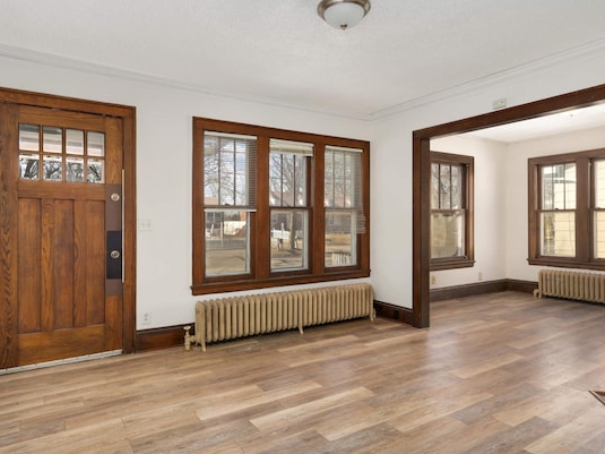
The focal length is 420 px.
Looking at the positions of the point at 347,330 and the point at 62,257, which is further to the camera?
the point at 347,330

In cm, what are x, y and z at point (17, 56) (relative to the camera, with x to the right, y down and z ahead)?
(-239, -144, 356)

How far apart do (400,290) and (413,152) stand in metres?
1.74

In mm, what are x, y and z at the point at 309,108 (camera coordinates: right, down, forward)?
(84, -1457, 5169)

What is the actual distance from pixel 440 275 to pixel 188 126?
4567 millimetres

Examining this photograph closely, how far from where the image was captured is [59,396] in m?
3.12

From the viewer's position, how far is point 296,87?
177 inches

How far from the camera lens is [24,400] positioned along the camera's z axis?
305 centimetres

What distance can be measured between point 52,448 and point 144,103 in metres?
3.03

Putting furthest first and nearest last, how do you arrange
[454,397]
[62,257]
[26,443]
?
[62,257], [454,397], [26,443]

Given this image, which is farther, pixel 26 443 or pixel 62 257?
pixel 62 257

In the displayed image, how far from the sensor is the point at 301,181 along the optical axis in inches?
209

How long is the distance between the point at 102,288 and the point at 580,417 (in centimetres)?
396

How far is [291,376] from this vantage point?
352 centimetres

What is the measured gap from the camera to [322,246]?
5.37 m

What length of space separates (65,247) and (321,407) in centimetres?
265

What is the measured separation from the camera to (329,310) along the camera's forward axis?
512cm

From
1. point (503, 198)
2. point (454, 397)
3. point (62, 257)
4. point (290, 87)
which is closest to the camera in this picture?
point (454, 397)

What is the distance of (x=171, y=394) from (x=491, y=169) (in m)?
6.47

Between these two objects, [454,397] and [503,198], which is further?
[503,198]

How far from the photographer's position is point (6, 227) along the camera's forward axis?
3.55 m

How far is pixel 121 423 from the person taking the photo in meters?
2.71

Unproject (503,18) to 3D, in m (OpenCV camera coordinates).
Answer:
(1.42, -1.47, 2.96)
